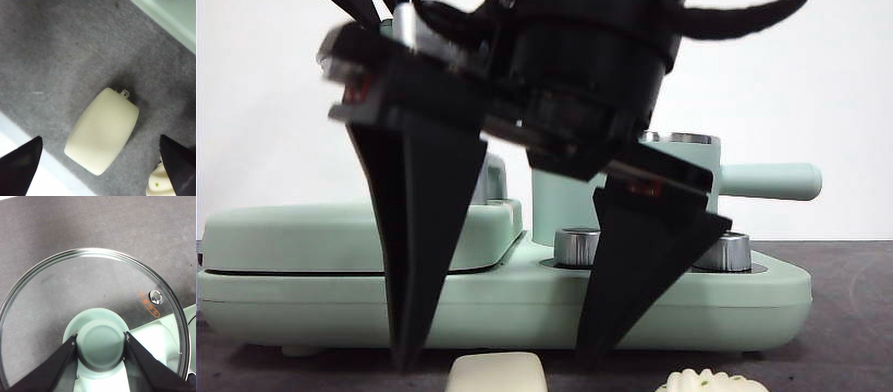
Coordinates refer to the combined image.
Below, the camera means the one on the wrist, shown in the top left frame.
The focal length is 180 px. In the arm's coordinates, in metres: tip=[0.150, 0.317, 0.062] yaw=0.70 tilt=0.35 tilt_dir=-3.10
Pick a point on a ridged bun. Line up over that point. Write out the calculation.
Ridged bun: at (163, 186)
Spot straight below the gripper: (102, 141)
Gap right in the picture ~ 0.042 m
Gap up in the picture ~ -0.038 m
Picture right, in the arm's axes = (cos(yaw), sin(yaw)) = (cos(0.70), sin(0.70)) = (0.765, 0.644)
Picture up, in the arm's axes = (-sin(yaw), cos(yaw)) = (-0.644, 0.765)
Move = gap right * picture right + gap up * picture up = 0.042 * (0.765, 0.644) + (-0.038) * (-0.644, 0.765) = (0.057, -0.002) m
Goal = tip + move = (0.150, 0.317) + (0.057, -0.002) = (0.207, 0.315) m
Distance to move = sqrt(0.057**2 + (-0.002)**2) = 0.057 m
Already lined up (within 0.02 m)? 0.057 >= 0.02, so no
